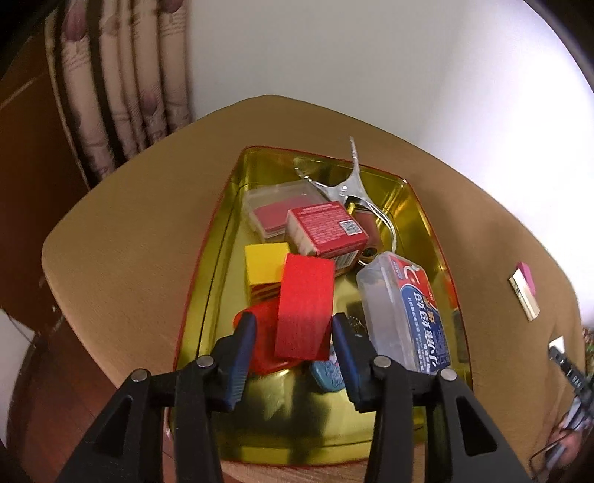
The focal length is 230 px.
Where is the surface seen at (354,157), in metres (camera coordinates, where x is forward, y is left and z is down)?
(0.204, -0.061, -0.096)

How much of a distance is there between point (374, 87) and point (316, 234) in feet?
1.477

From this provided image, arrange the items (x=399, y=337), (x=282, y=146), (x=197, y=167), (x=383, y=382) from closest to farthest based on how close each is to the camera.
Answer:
(x=383, y=382), (x=399, y=337), (x=197, y=167), (x=282, y=146)

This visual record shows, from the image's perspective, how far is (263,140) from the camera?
32.6cm

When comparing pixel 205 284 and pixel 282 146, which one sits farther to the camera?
pixel 282 146

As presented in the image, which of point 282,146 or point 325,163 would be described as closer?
point 325,163

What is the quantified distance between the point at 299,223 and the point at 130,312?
0.521ft

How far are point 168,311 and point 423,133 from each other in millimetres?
562

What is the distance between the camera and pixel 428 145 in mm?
412

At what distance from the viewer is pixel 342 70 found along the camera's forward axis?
37.9cm

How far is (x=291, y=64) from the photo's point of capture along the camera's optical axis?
41.1 centimetres

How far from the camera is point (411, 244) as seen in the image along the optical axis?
0.669 ft

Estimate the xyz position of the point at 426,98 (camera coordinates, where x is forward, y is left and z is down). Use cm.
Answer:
(33.4, -28.4, -33.2)

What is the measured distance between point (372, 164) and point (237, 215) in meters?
0.246

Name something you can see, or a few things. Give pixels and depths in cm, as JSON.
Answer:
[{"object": "gold tin tray", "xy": [219, 267], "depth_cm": 17.5}, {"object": "yellow block", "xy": [266, 265], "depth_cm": 15.2}, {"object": "red box", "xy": [327, 231], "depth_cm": 15.8}, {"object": "blue label", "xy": [404, 308], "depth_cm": 12.8}, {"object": "red block", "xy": [306, 308], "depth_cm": 12.0}]

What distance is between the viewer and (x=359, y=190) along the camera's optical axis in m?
0.198

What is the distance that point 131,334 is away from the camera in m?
0.144

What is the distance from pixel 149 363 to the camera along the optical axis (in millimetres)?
135
